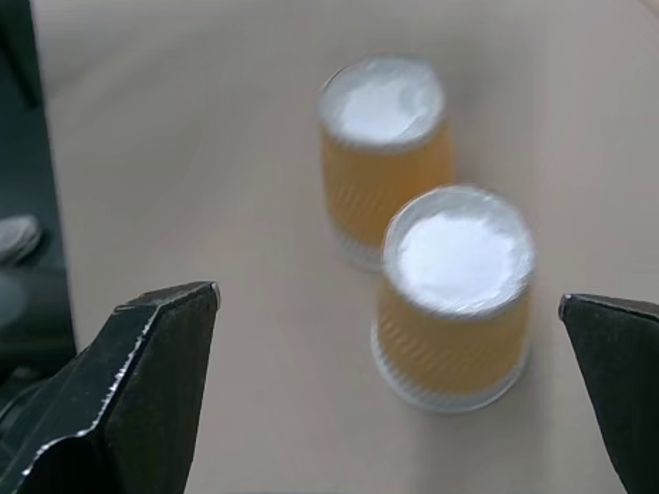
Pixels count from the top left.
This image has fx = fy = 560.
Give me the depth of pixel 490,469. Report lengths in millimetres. about 225 mm
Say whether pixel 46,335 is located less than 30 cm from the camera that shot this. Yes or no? no
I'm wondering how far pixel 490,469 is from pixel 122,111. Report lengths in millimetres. about 294 mm
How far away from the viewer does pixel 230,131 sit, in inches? about 13.4 in
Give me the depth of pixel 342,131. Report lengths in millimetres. about 225 mm
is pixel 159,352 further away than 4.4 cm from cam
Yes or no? yes
